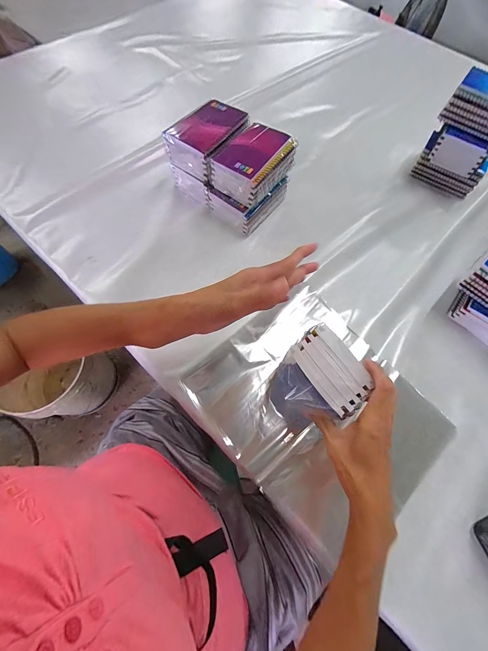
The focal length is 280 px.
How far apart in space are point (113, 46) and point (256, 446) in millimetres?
1054

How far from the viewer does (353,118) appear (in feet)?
2.206

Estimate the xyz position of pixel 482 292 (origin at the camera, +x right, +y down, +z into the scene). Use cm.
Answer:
(36.1, -5.2, 38.8)

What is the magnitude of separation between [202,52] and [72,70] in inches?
14.18

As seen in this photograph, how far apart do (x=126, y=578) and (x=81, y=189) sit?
0.615 meters

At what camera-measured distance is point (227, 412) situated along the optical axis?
16.46 inches

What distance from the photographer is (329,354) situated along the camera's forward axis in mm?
309

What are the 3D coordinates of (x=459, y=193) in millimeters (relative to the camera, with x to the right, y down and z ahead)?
(475, -292, 552)

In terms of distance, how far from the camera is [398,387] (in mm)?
417

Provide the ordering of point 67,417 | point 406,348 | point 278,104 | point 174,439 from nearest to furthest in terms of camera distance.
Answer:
point 406,348
point 174,439
point 278,104
point 67,417

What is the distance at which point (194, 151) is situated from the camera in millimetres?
455

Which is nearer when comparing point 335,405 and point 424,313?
point 335,405

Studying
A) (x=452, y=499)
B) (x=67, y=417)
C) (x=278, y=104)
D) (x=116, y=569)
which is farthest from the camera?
(x=67, y=417)

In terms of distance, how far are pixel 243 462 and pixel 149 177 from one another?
563mm

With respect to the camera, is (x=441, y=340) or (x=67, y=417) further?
(x=67, y=417)

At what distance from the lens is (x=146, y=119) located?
644mm

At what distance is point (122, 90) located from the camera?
67.1cm

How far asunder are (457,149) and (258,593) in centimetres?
82.3

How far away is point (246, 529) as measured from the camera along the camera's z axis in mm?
474

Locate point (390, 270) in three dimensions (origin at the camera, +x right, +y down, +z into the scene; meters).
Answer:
(0.269, -0.104, 0.480)

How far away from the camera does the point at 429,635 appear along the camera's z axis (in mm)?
341

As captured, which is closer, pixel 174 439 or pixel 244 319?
pixel 244 319

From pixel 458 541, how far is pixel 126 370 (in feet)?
3.950
